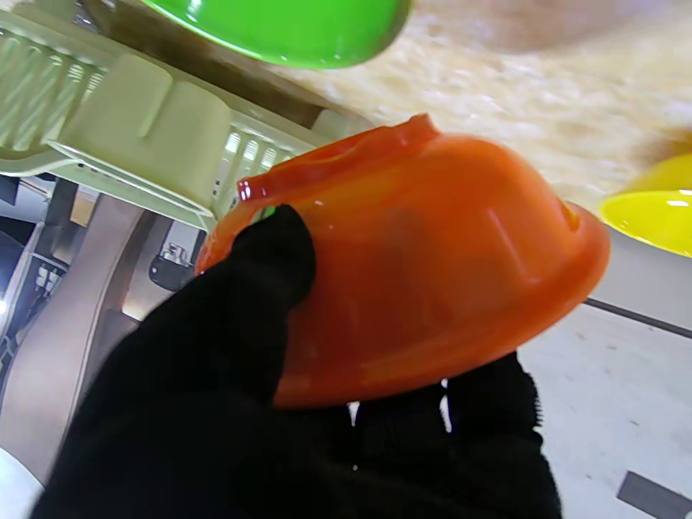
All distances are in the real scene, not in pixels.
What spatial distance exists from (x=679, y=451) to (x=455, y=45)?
50.8 centimetres

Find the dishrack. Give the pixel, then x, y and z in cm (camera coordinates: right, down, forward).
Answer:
(112, 130), at (-19.1, -10.5, 31.7)

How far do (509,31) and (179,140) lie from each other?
0.848 feet

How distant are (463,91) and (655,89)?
121mm

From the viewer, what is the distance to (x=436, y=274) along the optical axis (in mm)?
108

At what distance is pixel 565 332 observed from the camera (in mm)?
510

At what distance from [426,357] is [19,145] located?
445 mm

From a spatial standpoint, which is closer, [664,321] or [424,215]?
[424,215]

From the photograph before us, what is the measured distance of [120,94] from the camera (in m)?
0.33

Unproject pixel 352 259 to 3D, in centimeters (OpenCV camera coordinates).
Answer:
(0.2, 0.0, 11.2)

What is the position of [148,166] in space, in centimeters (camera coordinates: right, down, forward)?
(-16.3, -7.7, 32.0)

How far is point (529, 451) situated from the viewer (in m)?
0.10

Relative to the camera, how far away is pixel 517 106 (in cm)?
29.8

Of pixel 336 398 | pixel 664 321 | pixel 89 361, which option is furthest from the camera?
pixel 89 361

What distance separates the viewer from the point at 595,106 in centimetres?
26.3

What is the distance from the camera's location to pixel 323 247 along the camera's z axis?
11.3 centimetres

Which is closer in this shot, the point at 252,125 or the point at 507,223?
the point at 507,223

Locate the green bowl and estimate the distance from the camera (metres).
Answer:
(284,29), 0.220 metres

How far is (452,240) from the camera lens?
109 mm
